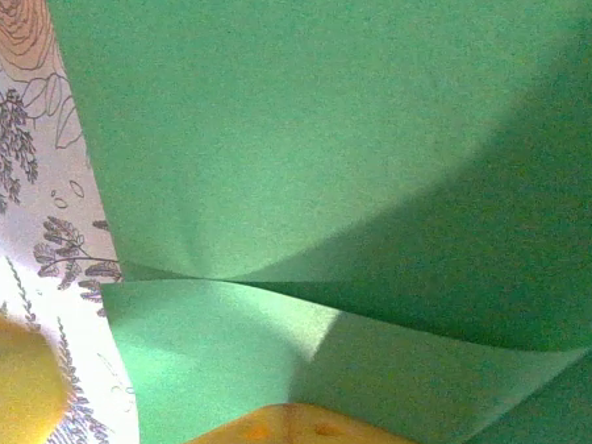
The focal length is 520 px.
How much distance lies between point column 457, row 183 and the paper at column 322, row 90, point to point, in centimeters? 2.2 cm
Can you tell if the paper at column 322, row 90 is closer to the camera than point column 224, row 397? yes
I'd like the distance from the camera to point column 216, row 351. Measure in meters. 0.099 m
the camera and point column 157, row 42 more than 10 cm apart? no
